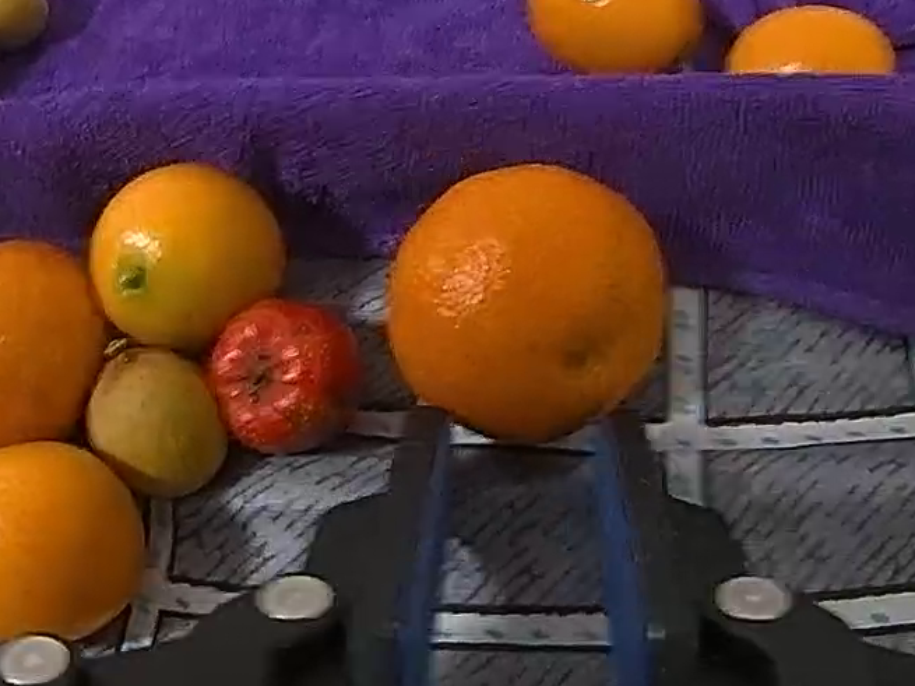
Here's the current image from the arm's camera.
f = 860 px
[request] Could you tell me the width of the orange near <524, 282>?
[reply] Approx. 39 mm.
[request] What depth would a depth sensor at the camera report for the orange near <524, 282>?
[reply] Approx. 113 mm.
